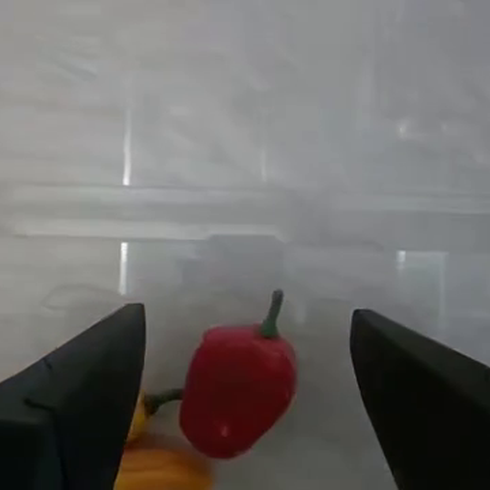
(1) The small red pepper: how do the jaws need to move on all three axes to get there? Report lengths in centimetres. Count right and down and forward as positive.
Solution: [-0.2, 1.9, 0.2]
